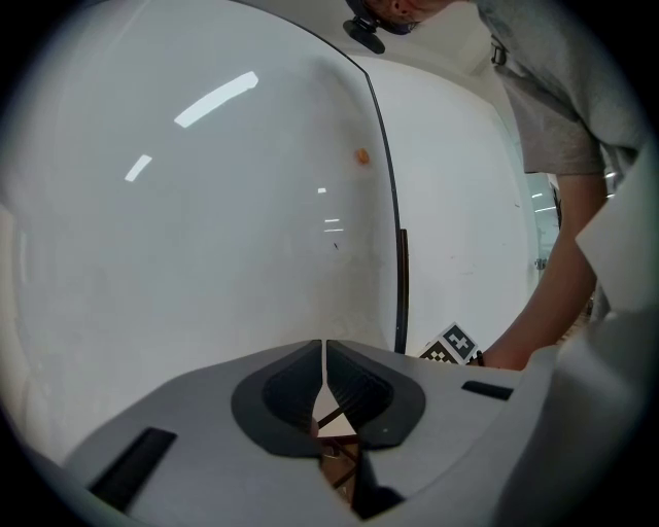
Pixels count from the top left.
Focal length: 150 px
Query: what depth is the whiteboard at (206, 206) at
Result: 108 mm
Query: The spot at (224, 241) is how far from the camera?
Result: 119 mm
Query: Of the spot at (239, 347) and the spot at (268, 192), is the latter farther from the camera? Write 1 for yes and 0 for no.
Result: 1
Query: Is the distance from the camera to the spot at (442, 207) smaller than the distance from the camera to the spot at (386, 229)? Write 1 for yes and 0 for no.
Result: 0
